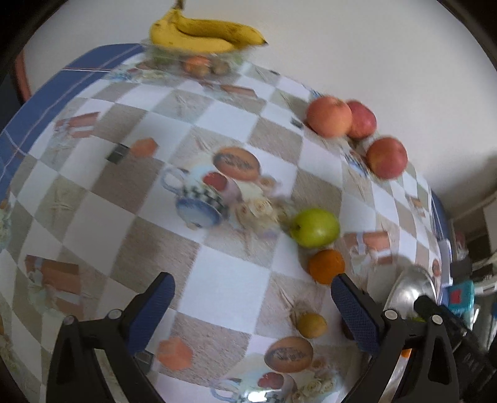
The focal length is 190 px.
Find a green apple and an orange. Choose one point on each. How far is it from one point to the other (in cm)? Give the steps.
Green apple: at (314, 227), depth ≈ 16.0 cm
Orange: at (326, 263), depth ≈ 15.9 cm
Offset in the image plane ≈ 3.5 cm
Depth offset = 16.0 − 15.9 = 0.1 cm
Distance = √(offset in the image plane² + depth offset²) = √(3.5² + 0.1²) = 3.5 cm
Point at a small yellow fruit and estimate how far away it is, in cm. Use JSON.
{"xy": [311, 325], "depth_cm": 14.2}
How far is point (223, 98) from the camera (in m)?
0.231
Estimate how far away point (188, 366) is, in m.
0.116
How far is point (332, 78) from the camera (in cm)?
28.9
